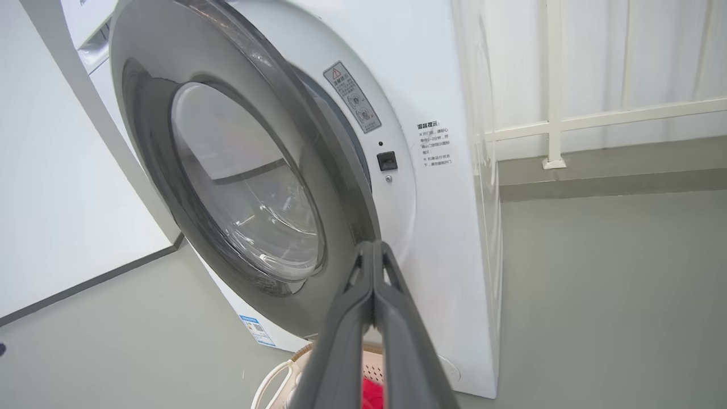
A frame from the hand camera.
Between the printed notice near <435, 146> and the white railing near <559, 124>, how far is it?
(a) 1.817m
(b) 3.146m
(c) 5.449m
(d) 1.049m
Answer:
d
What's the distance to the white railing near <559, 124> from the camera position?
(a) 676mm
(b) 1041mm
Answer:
b
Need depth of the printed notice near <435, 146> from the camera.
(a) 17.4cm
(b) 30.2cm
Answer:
b
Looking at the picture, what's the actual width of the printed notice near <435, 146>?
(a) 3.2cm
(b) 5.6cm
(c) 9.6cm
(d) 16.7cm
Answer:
a
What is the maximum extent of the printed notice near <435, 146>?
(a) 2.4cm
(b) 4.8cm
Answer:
b
